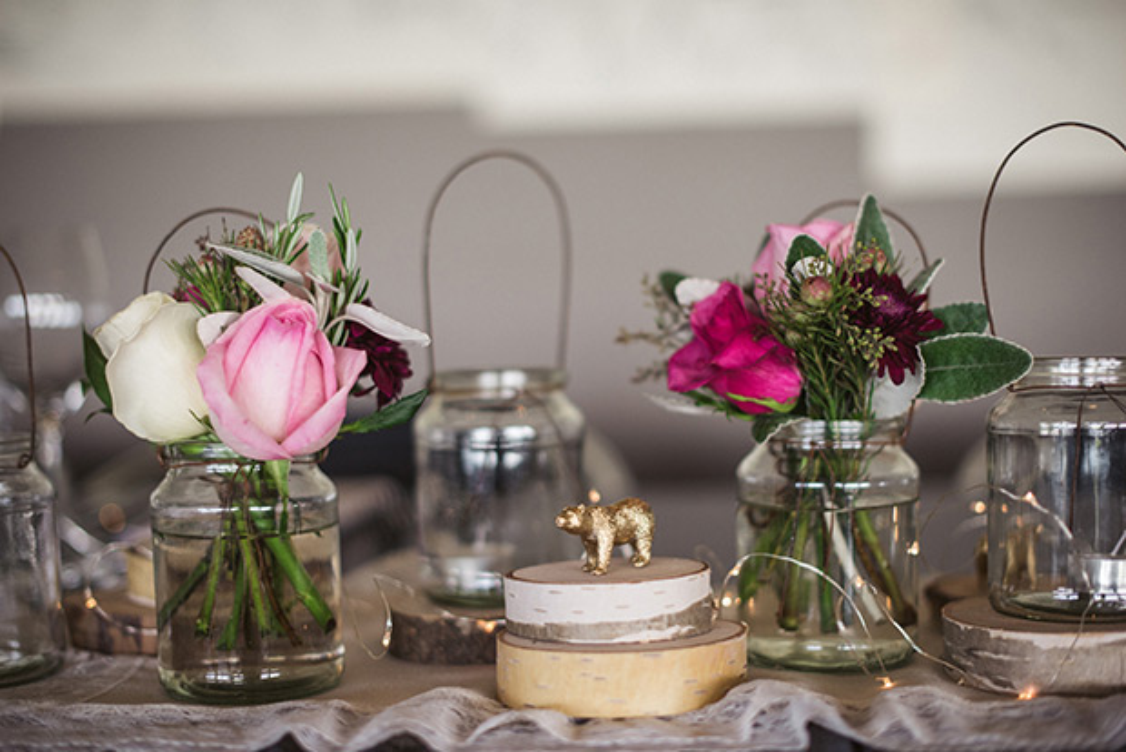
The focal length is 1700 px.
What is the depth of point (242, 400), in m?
0.706
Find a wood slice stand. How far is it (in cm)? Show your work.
Pixel: (616, 640)
Edges: (498, 638), (745, 642)
Size in pixels = √((745 − 498)² + (642 − 638)²) = 247 px
Actual size ≈ 10.3 cm
Distance from the camera = focal length × actual size / size in pixels = 1700 × 10.3 / 247 = 70.9 cm
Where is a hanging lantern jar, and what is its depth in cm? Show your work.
Pixel: (496, 449)
Edges: (482, 605), (522, 155)
Size in pixels = √((522 − 482)² + (605 − 155)²) = 452 px
Actual size ≈ 24.2 cm
Distance from the camera = focal length × actual size / size in pixels = 1700 × 24.2 / 452 = 91.0 cm
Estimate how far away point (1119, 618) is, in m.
0.727
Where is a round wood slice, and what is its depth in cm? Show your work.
Pixel: (622, 674)
Edges: (496, 680), (745, 667)
Size in pixels = √((745 − 496)² + (680 − 667)²) = 249 px
Actual size ≈ 10.3 cm
Distance from the camera = focal length × actual size / size in pixels = 1700 × 10.3 / 249 = 70.3 cm
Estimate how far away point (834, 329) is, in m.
0.742
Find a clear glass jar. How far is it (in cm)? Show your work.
Pixel: (246, 576)
Edges: (229, 449), (260, 702)
Size in pixels = √((260 − 229)² + (702 − 449)²) = 255 px
Actual size ≈ 11.3 cm
Distance from the camera = focal length × actual size / size in pixels = 1700 × 11.3 / 255 = 75.3 cm
